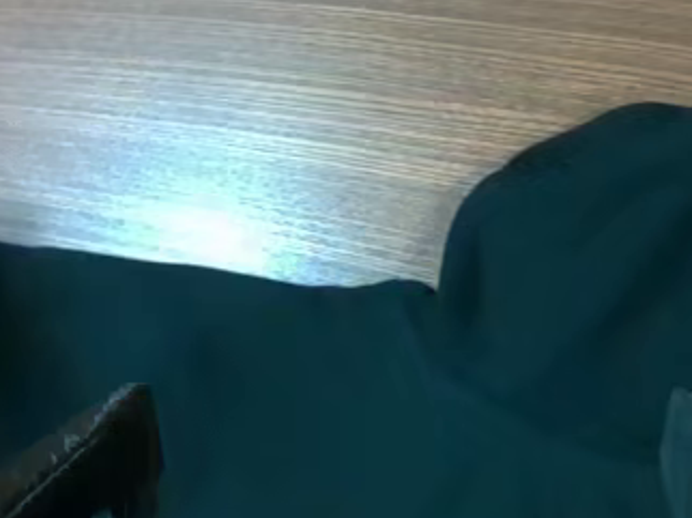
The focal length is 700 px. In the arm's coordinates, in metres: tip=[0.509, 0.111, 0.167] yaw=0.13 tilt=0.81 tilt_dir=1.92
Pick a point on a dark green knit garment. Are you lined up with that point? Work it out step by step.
Dark green knit garment: at (402, 415)
Where the gripper would land if it went straight down: (533, 425)
Error right in the picture ≈ -0.050 m
Error up in the picture ≈ 0.004 m
Picture right, in the arm's axes = (cos(yaw), sin(yaw)) = (cos(0.13), sin(0.13)) = (0.992, 0.130)
Picture up, in the arm's axes = (-sin(yaw), cos(yaw)) = (-0.130, 0.992)
Move = error right · picture right + error up · picture up = -0.050 · (0.992, 0.130) + 0.004 · (-0.130, 0.992) = (-0.050, -0.003) m
Goal = tip + move = (0.509, 0.111) + (-0.050, -0.003) = (0.459, 0.108) m
Length of the move = √((-0.050)² + (-0.003)²) = 0.050 m
Lined up (within 0.02 m)? 0.050 ≥ 0.02, so no
